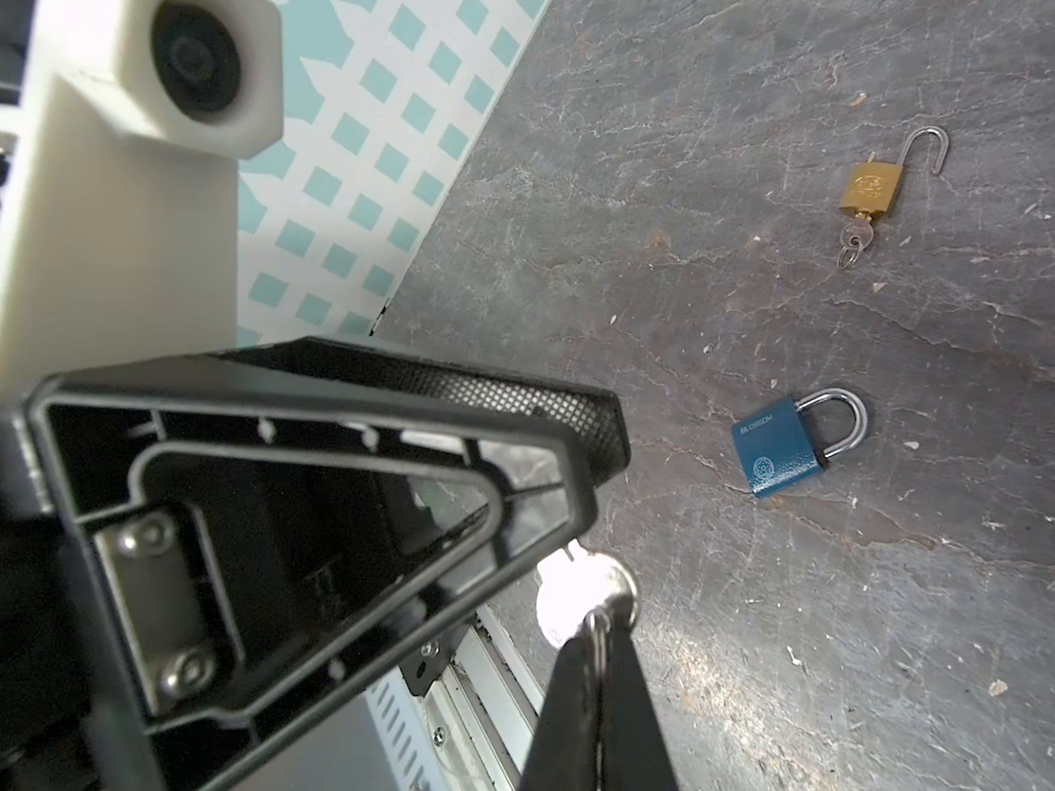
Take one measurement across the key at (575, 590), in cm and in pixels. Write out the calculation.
Physical size ≈ 1.8 cm
Opposite edges: (536, 602), (631, 575)
Size in pixels = √((631 - 536)² + (602 - 575)²) = 99 px
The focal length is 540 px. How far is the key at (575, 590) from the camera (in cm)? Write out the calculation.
Distance = focal length × physical size / size in pixels = 540 × 1.8 / 99 = 9.8 cm
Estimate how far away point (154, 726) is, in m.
0.081
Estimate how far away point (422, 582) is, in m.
0.083
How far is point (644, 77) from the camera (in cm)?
43.6
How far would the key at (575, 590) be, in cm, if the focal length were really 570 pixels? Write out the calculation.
Distance = focal length × physical size / size in pixels = 570 × 1.8 / 99 = 10.4 cm
